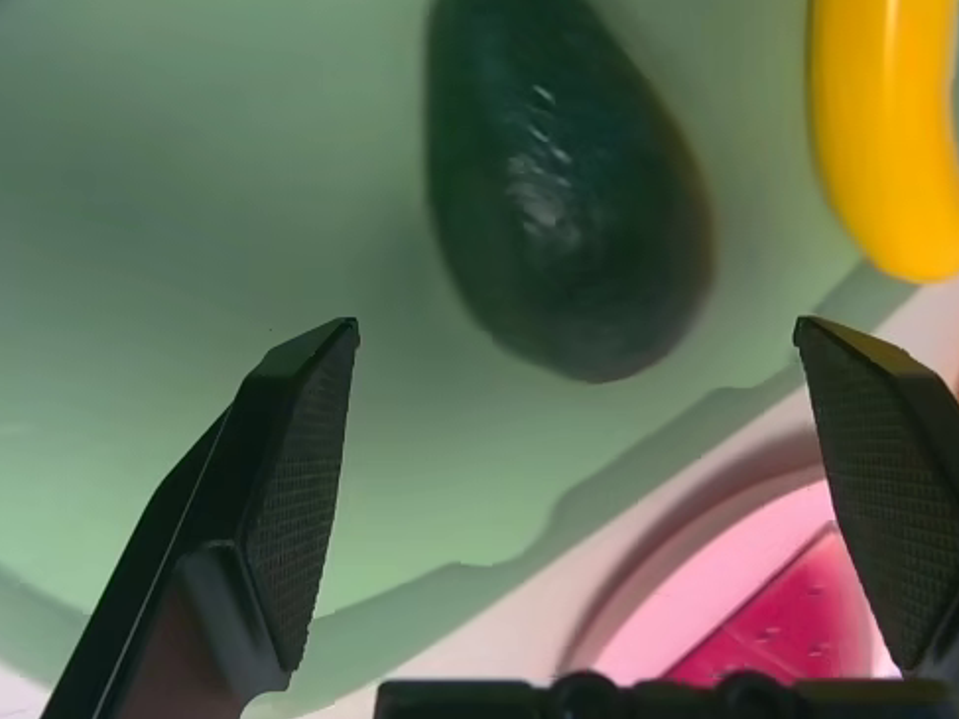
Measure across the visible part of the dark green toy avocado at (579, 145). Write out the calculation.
True span ≈ 5.7 cm
Endpoints: (432, 219), (661, 105)
Span in the image = sqrt((661 - 432)^2 + (219 - 105)^2) = 256 px
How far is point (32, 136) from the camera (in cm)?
15.6
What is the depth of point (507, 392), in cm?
21.8
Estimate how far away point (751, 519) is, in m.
0.262
